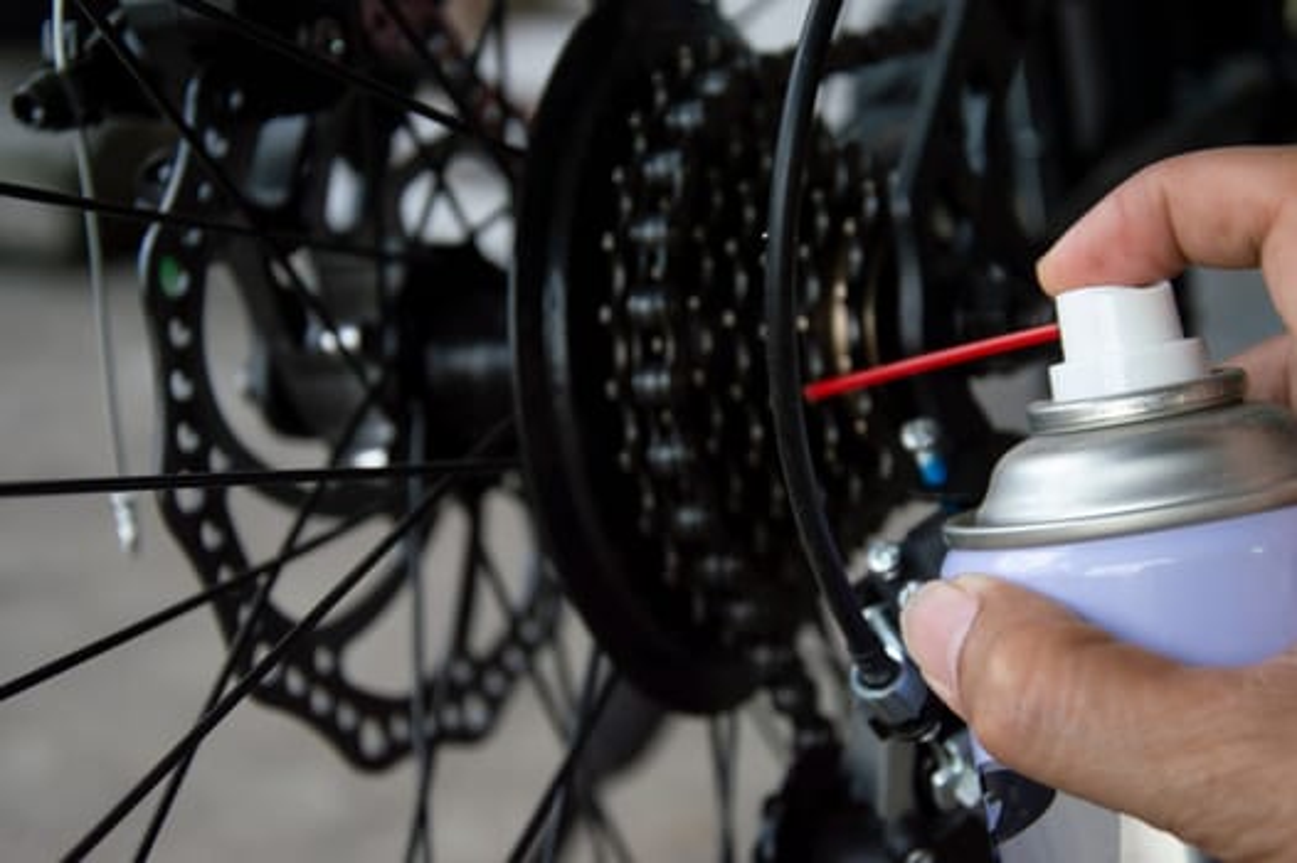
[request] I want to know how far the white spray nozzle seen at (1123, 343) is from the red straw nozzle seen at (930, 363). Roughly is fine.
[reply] 3 inches
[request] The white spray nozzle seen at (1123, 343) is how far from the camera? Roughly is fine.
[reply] 17 inches
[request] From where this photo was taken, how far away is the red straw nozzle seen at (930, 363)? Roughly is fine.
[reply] 20 inches
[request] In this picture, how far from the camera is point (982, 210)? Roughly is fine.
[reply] 25 inches
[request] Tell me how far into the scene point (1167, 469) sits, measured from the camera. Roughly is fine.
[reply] 16 inches
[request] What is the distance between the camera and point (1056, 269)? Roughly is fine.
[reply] 18 inches
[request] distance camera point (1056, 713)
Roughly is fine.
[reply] 16 inches
